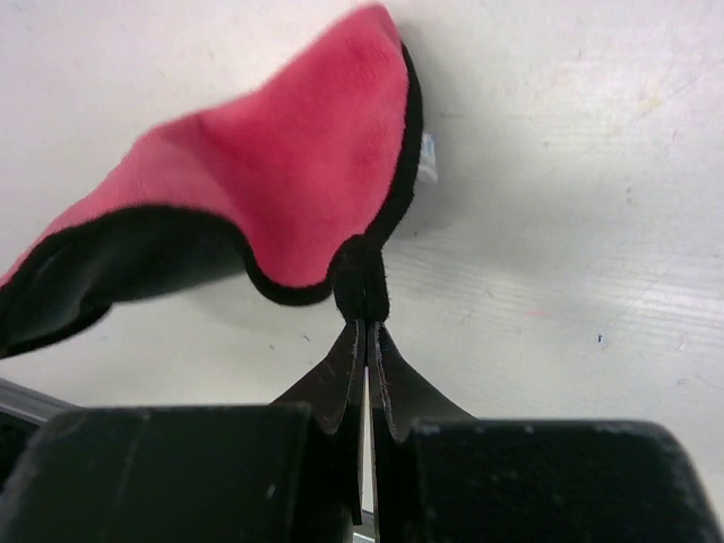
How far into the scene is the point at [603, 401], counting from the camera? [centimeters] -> 24.1 cm
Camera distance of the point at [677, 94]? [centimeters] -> 19.6 cm
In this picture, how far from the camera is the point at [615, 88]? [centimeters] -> 20.5 cm
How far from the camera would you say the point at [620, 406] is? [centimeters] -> 23.8 cm
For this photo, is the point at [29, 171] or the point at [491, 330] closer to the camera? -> the point at [491, 330]
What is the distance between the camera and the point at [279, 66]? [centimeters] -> 26.7 cm
